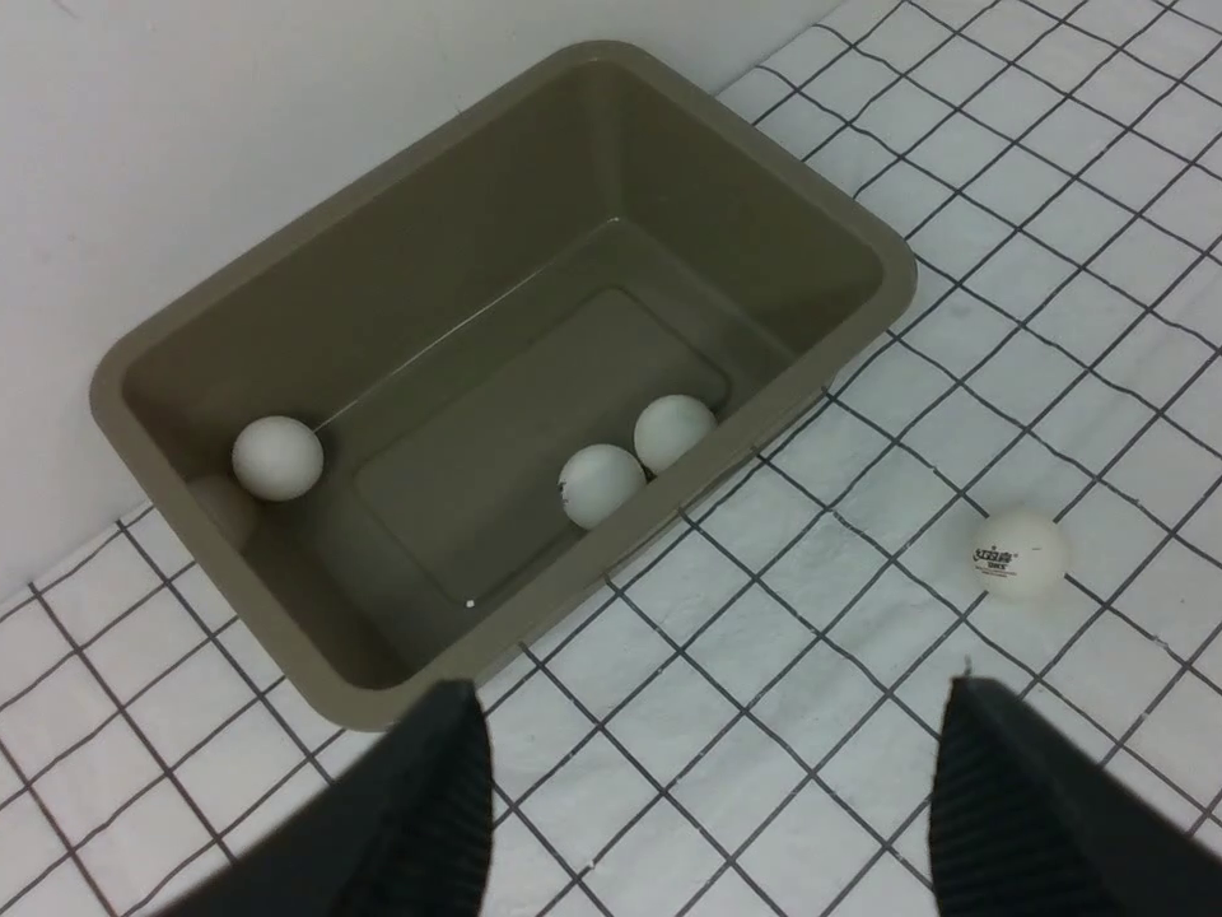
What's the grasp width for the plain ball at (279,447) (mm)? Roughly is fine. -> 40mm.
